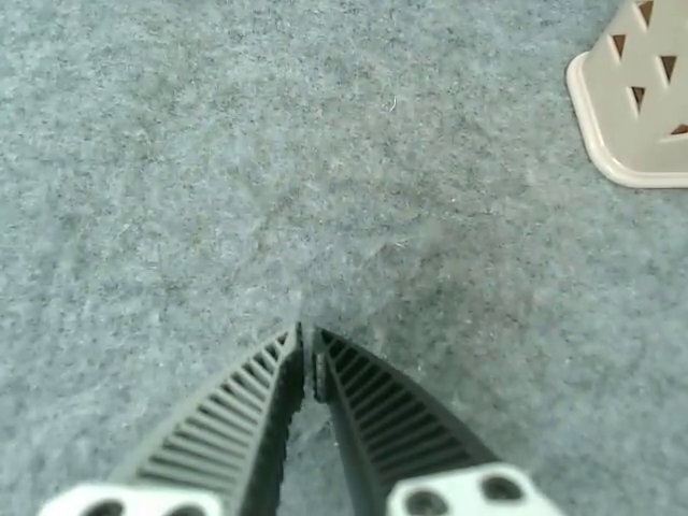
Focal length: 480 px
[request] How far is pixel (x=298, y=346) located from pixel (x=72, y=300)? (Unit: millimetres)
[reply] 90
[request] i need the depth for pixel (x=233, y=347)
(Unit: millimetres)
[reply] 165
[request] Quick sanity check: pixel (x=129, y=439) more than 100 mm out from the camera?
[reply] Yes.
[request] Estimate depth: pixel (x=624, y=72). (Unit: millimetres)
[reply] 194
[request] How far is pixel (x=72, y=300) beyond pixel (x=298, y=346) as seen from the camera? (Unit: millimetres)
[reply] 39
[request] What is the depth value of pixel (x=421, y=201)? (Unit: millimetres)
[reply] 195
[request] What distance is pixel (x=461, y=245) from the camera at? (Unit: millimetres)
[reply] 189
